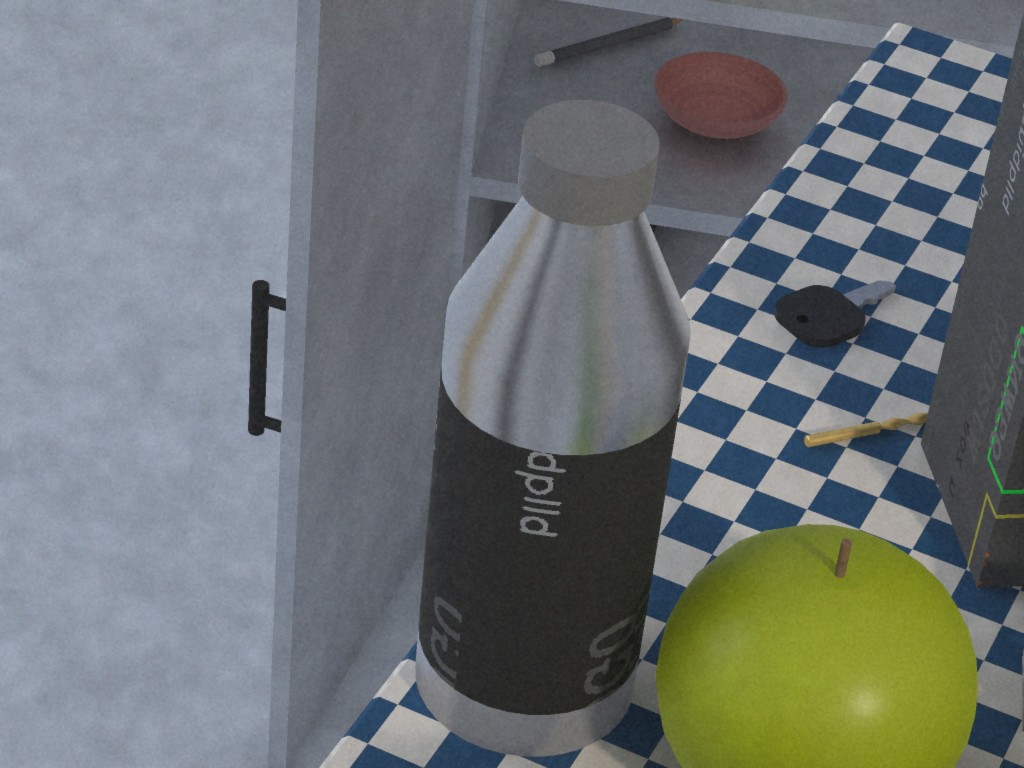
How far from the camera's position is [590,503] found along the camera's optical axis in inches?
24.07

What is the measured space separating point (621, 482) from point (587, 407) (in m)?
0.027

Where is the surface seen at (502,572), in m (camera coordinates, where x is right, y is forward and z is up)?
(-0.002, 0.626, -0.044)

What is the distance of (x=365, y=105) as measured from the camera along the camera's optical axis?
64.81 inches

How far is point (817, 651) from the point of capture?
0.606m

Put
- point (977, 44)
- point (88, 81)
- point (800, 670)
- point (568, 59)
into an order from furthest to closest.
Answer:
point (88, 81) > point (568, 59) > point (977, 44) > point (800, 670)

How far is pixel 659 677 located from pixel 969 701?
0.073 metres

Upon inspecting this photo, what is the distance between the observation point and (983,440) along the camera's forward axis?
717 mm

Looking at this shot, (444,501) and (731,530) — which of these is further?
(731,530)

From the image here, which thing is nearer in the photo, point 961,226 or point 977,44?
point 961,226

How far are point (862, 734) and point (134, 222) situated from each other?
188.3 cm

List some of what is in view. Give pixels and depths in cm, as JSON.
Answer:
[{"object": "bottle", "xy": [553, 446], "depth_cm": 59.9}]

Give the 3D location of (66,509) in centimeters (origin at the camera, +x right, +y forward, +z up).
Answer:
(-35.5, 211.9, -10.0)

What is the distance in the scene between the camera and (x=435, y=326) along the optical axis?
1956 mm

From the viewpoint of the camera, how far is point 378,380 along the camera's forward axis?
72.93 inches

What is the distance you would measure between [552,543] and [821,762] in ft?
0.260

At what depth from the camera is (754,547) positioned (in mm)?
633

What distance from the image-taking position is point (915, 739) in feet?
2.001
